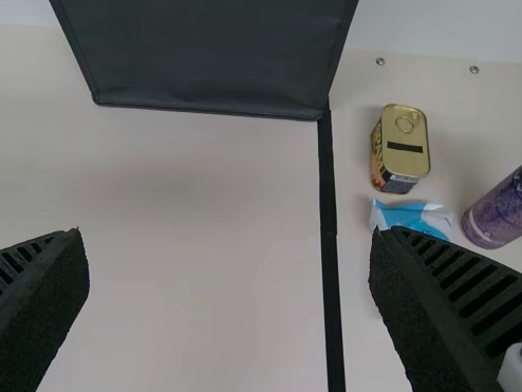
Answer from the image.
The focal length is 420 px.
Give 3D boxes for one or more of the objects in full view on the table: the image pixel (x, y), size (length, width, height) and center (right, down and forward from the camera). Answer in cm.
- gold rectangular tin can: [399, 146], [10.2, 6.0, 4.8], [16.1, -5.0, 50.0] cm

